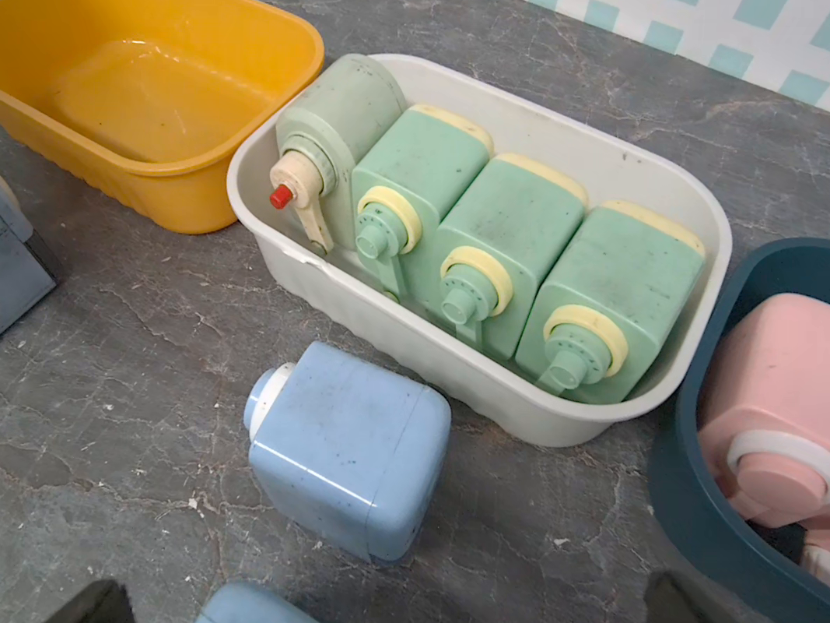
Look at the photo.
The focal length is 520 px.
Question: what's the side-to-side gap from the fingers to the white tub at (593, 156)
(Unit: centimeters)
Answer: 12.1 cm right

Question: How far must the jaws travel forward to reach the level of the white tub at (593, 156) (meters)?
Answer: 0.252 m

